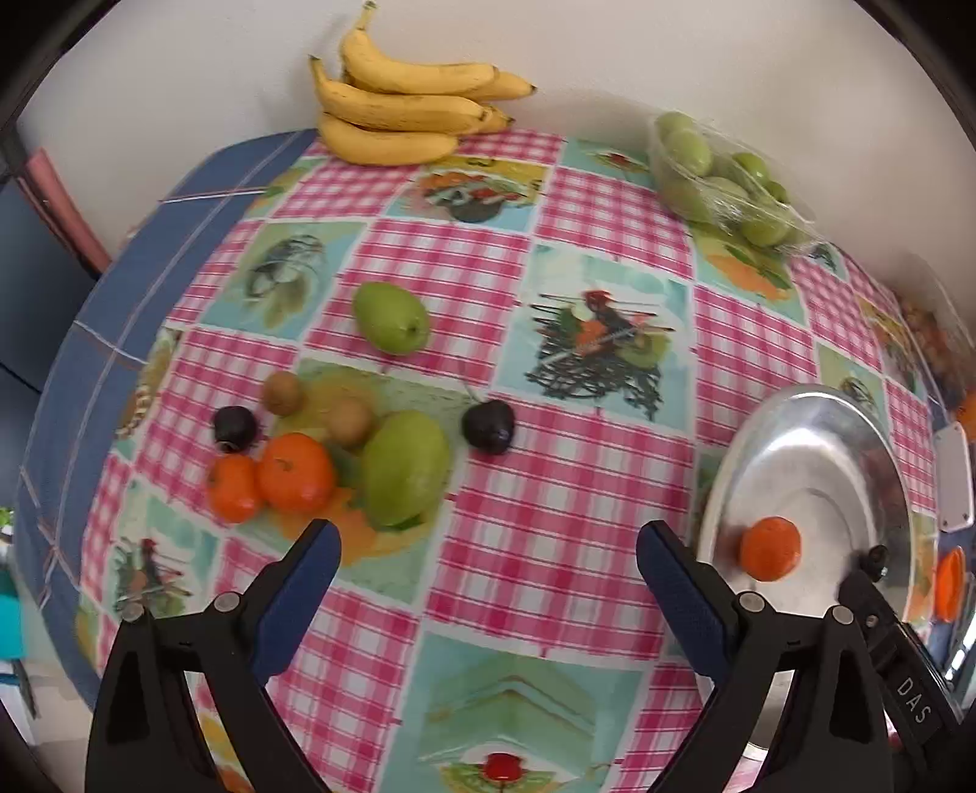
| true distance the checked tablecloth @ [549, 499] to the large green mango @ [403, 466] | 7.5 cm |
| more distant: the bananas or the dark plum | the bananas |
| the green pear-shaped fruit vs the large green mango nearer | the large green mango |
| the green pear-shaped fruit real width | 3.6 cm |
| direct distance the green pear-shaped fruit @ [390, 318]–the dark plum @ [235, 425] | 11.1 cm |
